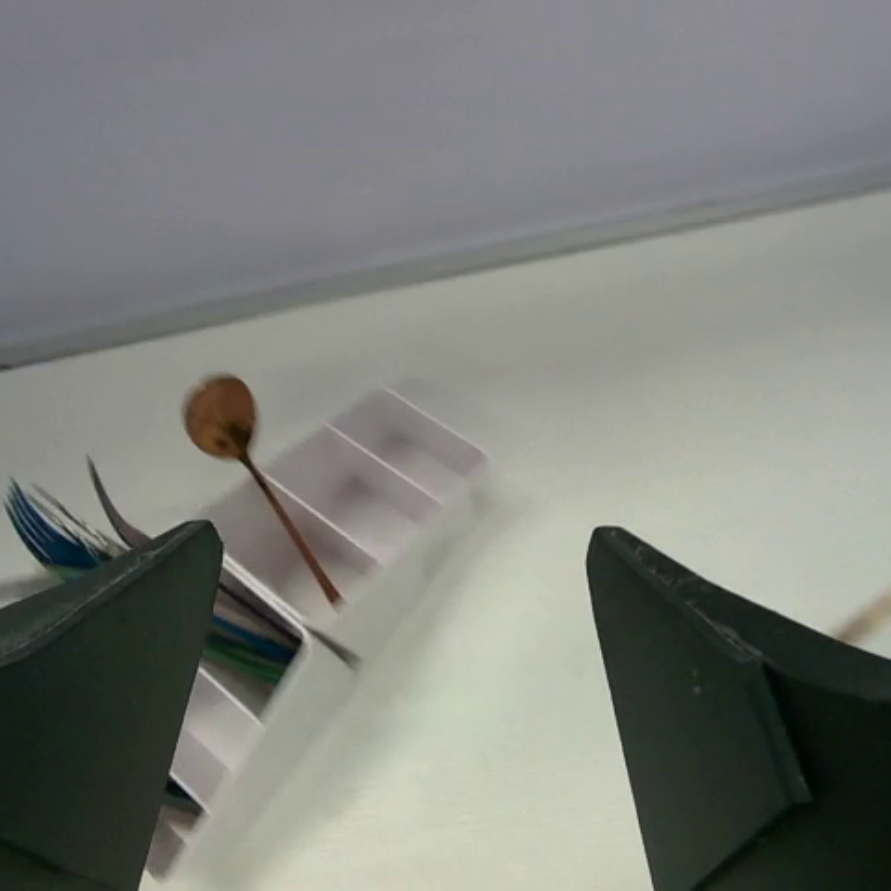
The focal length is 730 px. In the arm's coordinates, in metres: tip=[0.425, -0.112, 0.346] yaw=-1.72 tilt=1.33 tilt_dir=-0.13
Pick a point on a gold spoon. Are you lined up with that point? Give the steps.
Gold spoon: at (219, 409)
Going straight down, the gripper lands at: (472, 713)
Error right in the picture ~ -0.110 m
Error up in the picture ~ 0.122 m
Picture right, in the arm's axes = (cos(yaw), sin(yaw)) = (cos(-1.72), sin(-1.72)) = (-0.149, -0.989)
Picture up, in the arm's axes = (-sin(yaw), cos(yaw)) = (0.989, -0.149)
Move = error right * picture right + error up * picture up = -0.110 * (-0.149, -0.989) + 0.122 * (0.989, -0.149) = (0.137, 0.091) m
Goal = tip + move = (0.425, -0.112) + (0.137, 0.091) = (0.562, -0.021) m
Length of the move = sqrt(0.137**2 + 0.091**2) = 0.164 m
Lined up (within 0.02 m)? 0.164 >= 0.02, so no
